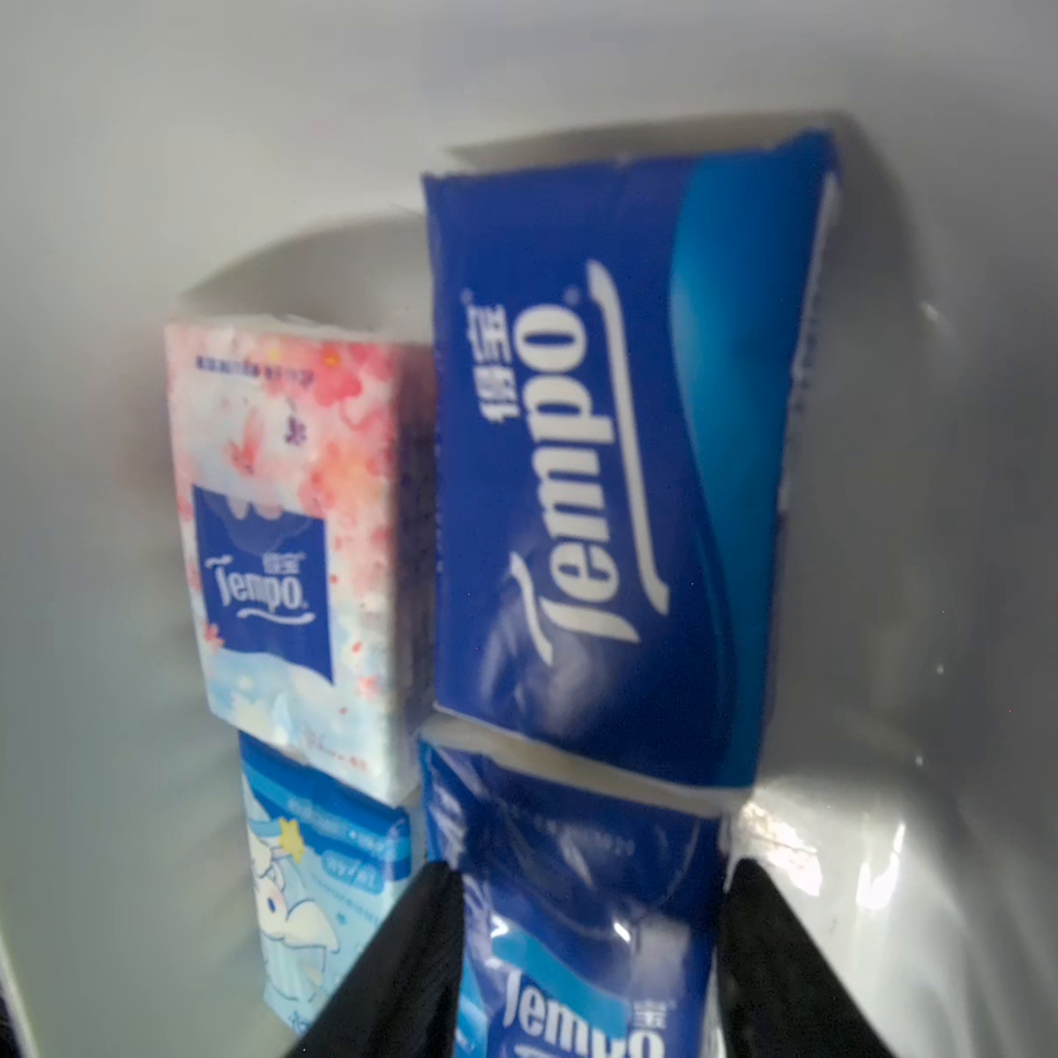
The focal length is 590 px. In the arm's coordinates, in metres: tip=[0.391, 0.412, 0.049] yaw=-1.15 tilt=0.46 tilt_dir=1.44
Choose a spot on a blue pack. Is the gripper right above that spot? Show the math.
Blue pack: pixel (587, 961)
Spot straight below the gripper: (585, 883)
Gap right in the image ≈ 0.003 m
Gap up in the image ≈ -0.009 m
Image right, in the arm's axes = (cos(yaw), sin(yaw)) = (cos(-1.15), sin(-1.15)) = (0.408, -0.913)
Image up, in the arm's axes = (-sin(yaw), cos(yaw)) = (0.913, 0.408)
Move = gap right × image right + gap up × image up = 0.003 × (0.408, -0.913) + (-0.009) × (0.913, 0.408) = (-0.007, -0.006) m
New position = tip + move = (0.391, 0.412) + (-0.007, -0.006) = (0.384, 0.406) m
Length of the move = √((-0.007)² + (-0.006)²) = 0.009 m
Lined up (within 0.02 m)? 0.009 < 0.02, so yes
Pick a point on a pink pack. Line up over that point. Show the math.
Pink pack: pixel (294, 550)
Spot straight below the gripper: (585, 883)
Gap right in the image ≈ -0.046 m
Gap up in the image ≈ 0.048 m
Image right, in the arm's axes = (cos(yaw), sin(yaw)) = (cos(-1.15), sin(-1.15)) = (0.408, -0.913)
Image up, in the arm's axes = (-sin(yaw), cos(yaw)) = (0.913, 0.408)
Move = gap right × image right + gap up × image up = -0.046 × (0.408, -0.913) + 0.048 × (0.913, 0.408) = (0.025, 0.062) m
New position = tip + move = (0.391, 0.412) + (0.025, 0.062) = (0.416, 0.474) m
Length of the move = √(0.025² + 0.062²) = 0.067 m
Already lined up (within 0.02 m)? 0.067 ≥ 0.02, so no
